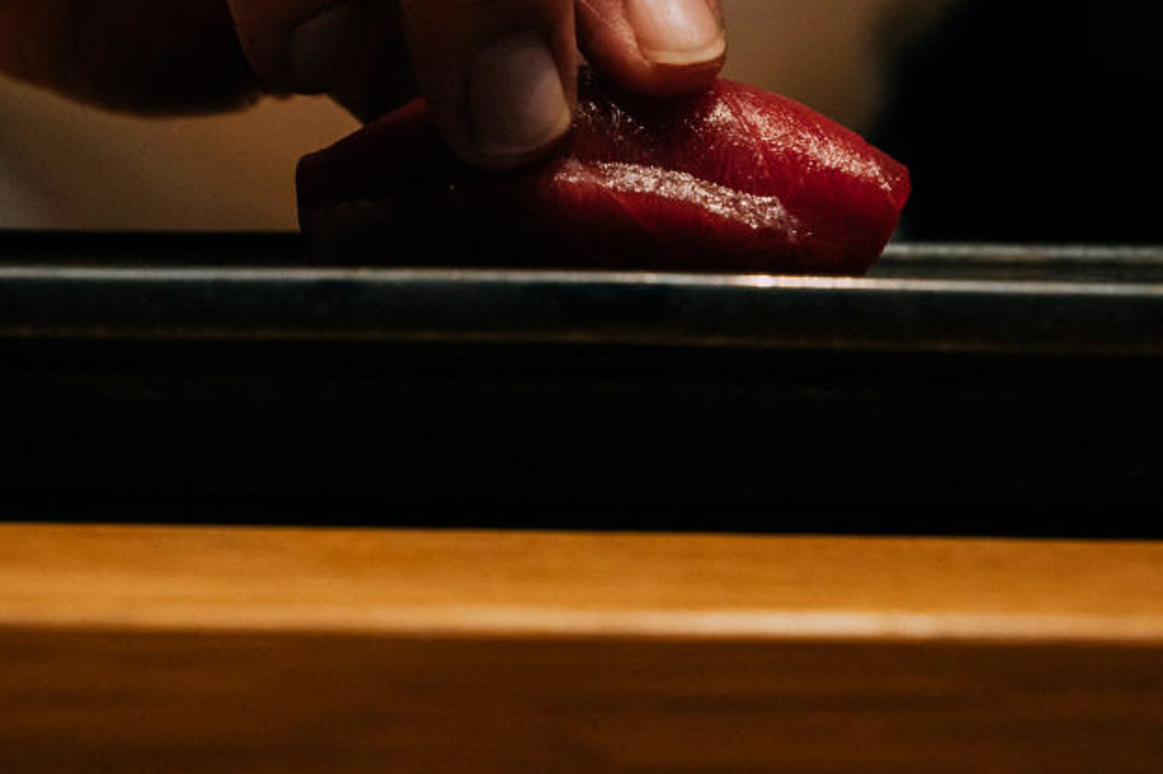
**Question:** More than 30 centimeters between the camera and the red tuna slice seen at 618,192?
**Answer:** No

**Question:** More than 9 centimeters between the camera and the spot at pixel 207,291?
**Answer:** Yes

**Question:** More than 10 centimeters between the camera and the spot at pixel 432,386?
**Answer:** Yes

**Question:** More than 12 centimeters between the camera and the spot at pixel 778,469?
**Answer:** Yes

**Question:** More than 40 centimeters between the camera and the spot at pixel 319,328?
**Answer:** No

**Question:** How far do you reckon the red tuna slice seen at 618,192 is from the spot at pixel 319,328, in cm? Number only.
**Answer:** 5.0

